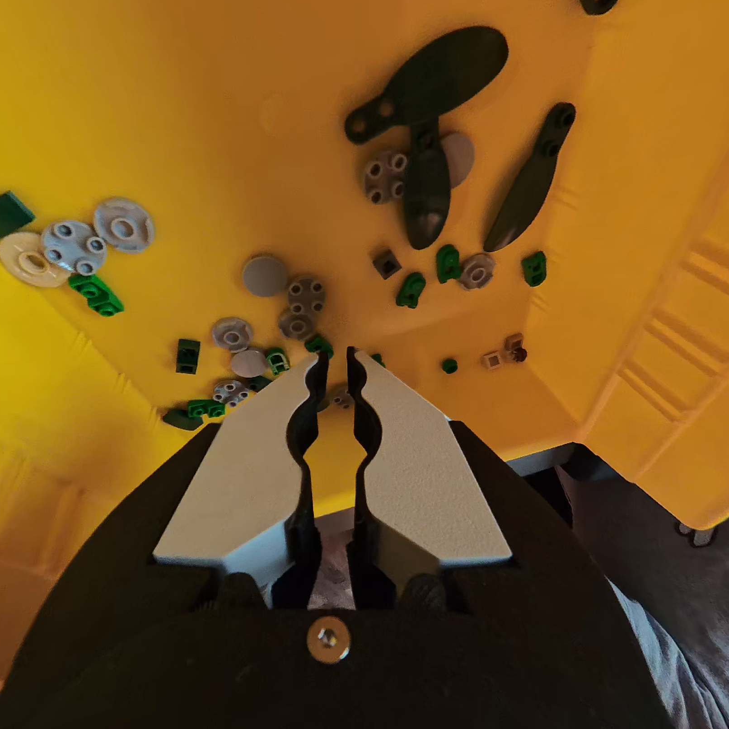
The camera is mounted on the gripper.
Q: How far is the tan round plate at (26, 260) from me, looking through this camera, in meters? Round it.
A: 0.10 m
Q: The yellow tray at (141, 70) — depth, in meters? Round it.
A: 0.09 m
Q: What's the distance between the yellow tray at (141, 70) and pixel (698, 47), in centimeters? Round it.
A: 13 cm
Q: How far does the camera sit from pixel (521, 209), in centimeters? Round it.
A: 14 cm
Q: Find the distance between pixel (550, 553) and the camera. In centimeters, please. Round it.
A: 6 cm
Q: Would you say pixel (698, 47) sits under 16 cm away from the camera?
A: yes
